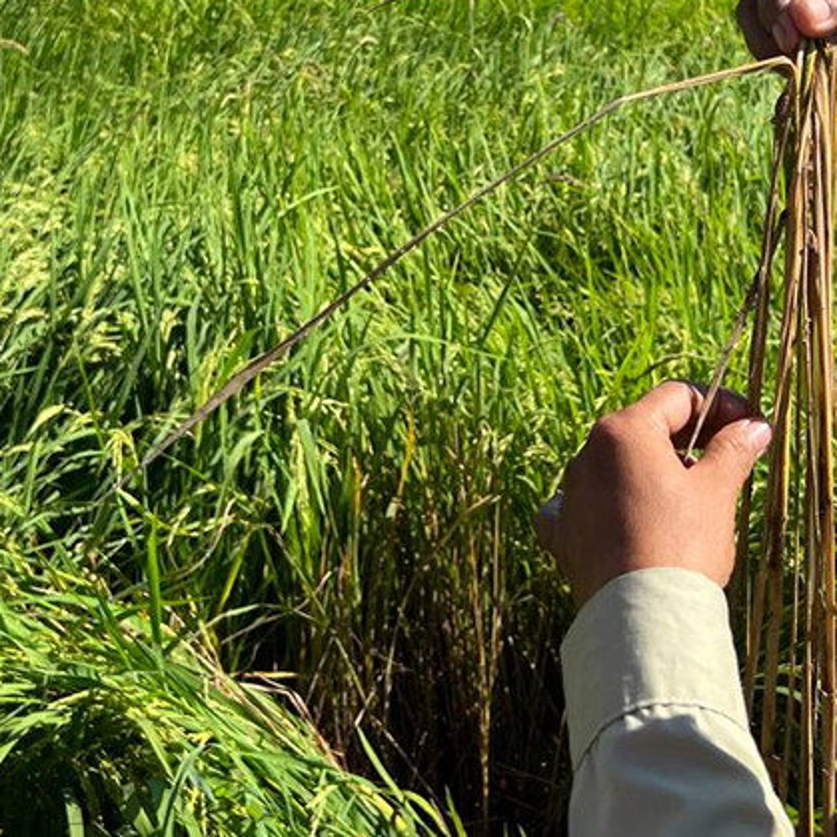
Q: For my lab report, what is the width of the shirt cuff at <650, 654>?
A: 9.9 centimeters
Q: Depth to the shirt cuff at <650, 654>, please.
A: 98.0 centimeters
